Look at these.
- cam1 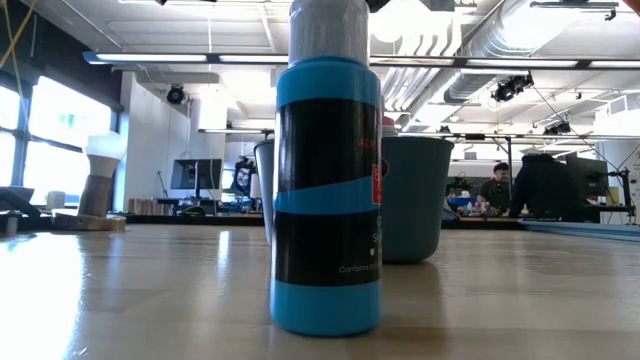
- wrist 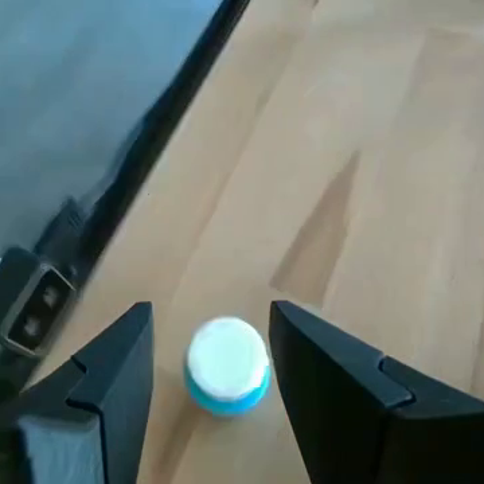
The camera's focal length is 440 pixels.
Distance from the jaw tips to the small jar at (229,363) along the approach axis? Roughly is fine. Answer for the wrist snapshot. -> 0.03 m
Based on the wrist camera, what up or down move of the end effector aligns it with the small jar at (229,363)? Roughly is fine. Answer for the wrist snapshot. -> 0.03 m down
